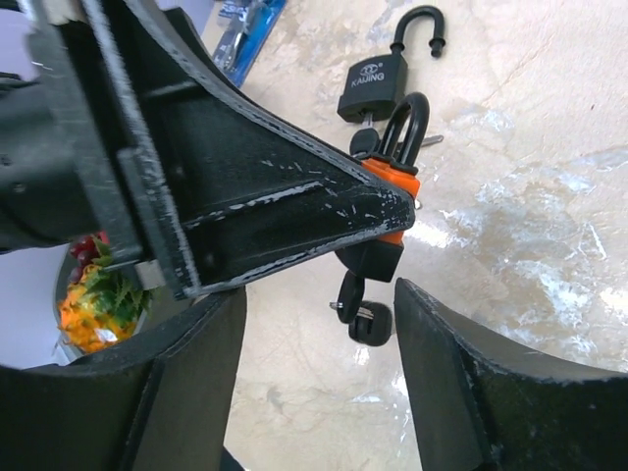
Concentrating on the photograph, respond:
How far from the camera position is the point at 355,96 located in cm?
32.6

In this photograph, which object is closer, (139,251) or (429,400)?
(429,400)

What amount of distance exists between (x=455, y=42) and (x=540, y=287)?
208mm

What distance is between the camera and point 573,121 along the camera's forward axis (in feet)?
0.808

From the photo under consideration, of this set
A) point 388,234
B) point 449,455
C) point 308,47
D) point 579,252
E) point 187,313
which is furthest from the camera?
point 308,47

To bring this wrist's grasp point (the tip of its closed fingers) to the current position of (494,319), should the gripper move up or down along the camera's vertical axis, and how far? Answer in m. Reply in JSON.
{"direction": "down", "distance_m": 0.032}

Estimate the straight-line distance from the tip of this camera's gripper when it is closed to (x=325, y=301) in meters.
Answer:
0.184

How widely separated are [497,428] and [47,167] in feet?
0.461

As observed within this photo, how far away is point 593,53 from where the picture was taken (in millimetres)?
249

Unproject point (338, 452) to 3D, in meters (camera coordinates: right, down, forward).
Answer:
(0.012, 0.159, 0.289)

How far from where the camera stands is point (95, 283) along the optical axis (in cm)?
35.5

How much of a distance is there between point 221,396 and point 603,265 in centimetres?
22.1

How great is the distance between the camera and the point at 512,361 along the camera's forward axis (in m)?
0.069

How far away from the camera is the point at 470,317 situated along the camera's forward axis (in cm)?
25.6

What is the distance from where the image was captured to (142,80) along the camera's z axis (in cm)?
10.8

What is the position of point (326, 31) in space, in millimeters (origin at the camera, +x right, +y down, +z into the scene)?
(5, -226, 414)

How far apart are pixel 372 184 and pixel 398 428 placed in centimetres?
20.4

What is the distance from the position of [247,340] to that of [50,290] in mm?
399

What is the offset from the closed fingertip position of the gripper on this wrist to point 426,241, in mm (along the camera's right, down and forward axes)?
(79, -18, 138)

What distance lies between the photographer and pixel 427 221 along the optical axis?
0.956 ft

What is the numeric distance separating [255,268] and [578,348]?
196 millimetres

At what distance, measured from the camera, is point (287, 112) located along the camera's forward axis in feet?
1.376

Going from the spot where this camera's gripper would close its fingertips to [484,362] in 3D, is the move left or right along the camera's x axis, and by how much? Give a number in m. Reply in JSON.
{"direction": "right", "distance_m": 0.031}

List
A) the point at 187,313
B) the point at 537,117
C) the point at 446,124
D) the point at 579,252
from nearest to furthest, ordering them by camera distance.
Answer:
the point at 187,313 → the point at 579,252 → the point at 537,117 → the point at 446,124

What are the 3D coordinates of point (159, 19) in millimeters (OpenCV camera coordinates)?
(-44, -60, 103)

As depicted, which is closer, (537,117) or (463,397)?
(463,397)
